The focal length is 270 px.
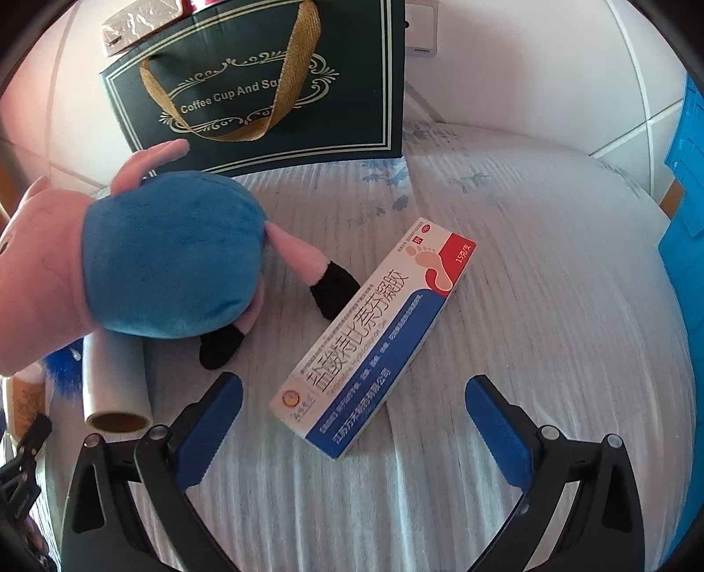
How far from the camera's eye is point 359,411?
10.4cm

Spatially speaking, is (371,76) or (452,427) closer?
(452,427)

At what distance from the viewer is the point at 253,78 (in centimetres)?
15.3

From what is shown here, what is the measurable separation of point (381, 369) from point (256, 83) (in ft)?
0.744

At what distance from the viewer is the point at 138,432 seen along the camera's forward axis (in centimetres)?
11.4

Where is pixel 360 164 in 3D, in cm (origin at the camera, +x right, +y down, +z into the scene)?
(0.9, -12.5, 23.2)

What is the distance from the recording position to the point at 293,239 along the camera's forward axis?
13.6 centimetres

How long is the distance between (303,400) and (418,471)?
64 mm

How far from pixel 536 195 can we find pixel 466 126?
155 mm

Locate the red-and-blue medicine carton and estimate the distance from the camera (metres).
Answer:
(374, 339), 0.119 metres

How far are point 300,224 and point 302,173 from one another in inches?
2.82

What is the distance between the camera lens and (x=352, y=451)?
114mm

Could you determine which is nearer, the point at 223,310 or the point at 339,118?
the point at 223,310

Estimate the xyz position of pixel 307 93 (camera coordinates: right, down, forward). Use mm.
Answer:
(-35, -167, 173)

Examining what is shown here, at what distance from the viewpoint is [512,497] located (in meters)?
0.091

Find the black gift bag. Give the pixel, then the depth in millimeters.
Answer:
(264, 88), 164 millimeters

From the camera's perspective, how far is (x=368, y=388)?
10.8 centimetres

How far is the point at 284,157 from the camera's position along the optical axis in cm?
22.7

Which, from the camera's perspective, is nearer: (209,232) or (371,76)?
(209,232)
